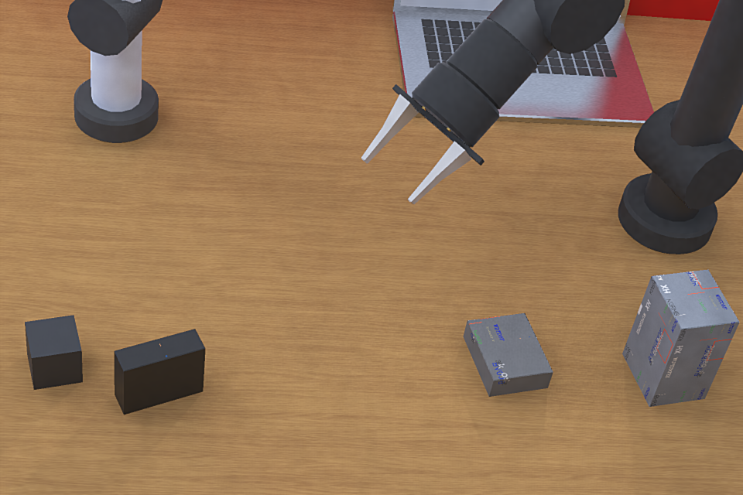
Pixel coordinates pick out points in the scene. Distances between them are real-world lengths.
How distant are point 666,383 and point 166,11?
87.9 cm

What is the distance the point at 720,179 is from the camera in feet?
5.35

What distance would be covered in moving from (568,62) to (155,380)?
0.82m

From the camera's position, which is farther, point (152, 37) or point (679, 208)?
point (152, 37)

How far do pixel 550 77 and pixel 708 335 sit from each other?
569mm

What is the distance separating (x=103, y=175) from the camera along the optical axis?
1669 millimetres

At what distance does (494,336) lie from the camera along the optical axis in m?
1.52

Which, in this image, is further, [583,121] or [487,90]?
[583,121]

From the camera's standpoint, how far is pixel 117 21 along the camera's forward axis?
1586 mm

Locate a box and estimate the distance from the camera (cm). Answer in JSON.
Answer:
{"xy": [507, 354], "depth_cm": 150.4}

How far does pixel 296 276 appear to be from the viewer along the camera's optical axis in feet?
5.21

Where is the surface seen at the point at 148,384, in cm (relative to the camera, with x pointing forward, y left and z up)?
(140.2, 22.4, -13.9)

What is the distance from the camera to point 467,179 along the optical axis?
1746 millimetres

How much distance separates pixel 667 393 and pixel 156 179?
650mm

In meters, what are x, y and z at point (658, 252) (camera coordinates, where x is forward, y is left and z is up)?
(1.693, -0.349, -0.006)

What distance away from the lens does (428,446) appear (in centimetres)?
143.7

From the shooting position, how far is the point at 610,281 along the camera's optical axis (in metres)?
1.65
